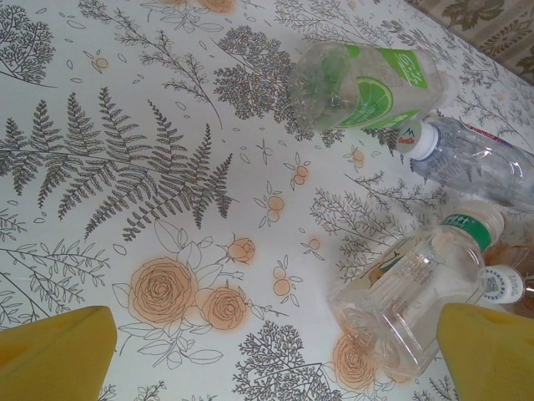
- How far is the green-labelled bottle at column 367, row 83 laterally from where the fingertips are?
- Right 0.068 m.
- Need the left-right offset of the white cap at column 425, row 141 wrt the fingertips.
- Right 0.126 m.
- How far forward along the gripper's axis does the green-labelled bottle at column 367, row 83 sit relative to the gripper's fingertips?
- 0.178 m.
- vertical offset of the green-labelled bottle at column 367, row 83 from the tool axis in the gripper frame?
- Up 0.046 m.
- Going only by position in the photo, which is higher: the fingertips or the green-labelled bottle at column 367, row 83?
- The green-labelled bottle at column 367, row 83.
